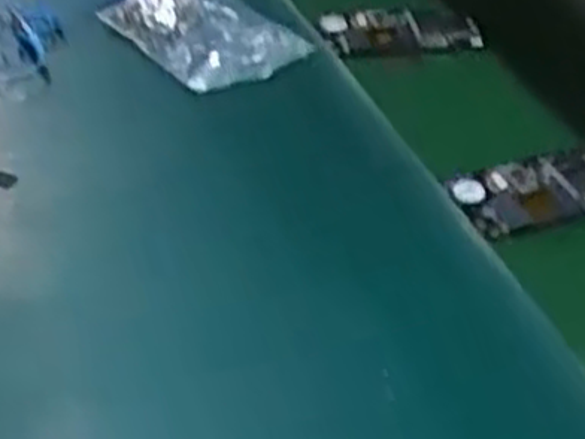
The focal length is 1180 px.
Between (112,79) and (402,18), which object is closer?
(112,79)

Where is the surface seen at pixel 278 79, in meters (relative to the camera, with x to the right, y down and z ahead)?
(-0.010, -0.097, 0.818)

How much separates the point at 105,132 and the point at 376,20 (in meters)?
0.245

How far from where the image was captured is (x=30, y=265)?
27.30 inches

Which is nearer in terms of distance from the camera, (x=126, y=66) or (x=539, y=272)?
(x=539, y=272)

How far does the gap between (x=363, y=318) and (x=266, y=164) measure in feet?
0.433

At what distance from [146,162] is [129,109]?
5.7cm

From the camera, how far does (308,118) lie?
0.779 metres

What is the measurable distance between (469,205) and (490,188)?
1.9 cm

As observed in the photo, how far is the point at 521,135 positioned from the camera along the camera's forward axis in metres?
0.906

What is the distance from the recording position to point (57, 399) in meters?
0.658

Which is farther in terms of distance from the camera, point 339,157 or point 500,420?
point 339,157

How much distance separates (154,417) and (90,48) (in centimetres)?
30.6

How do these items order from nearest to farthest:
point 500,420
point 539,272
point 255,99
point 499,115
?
point 500,420 → point 539,272 → point 255,99 → point 499,115

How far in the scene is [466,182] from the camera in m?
0.747

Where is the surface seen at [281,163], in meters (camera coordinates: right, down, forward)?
(-0.007, -0.036, 0.752)

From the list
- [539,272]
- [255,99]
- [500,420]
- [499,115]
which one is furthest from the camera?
[499,115]

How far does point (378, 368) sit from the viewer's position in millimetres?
664

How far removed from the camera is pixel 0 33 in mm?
852

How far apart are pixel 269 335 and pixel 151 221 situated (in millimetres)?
112

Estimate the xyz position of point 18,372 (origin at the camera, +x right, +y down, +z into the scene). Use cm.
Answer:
(-15.2, 8.5, 65.6)

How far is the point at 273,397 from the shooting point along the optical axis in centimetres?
66.4

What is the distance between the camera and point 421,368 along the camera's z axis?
25.92 inches
